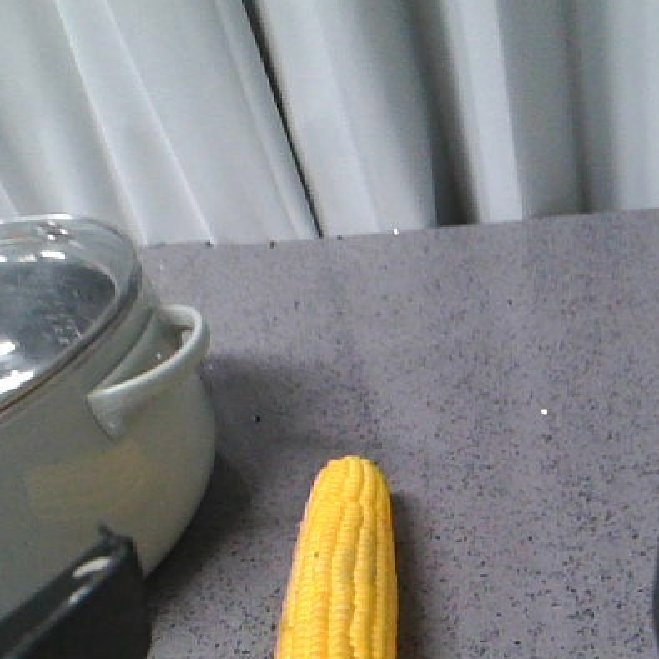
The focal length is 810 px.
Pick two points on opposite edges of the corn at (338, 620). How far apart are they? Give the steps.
Real size ≈ 4.6 cm
Edge pixels: (283, 617), (396, 624)
Size in pixels = √((396 - 283)² + (624 - 617)²) = 113 px
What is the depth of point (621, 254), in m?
0.596
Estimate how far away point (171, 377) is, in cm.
36.0
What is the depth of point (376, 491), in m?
0.392
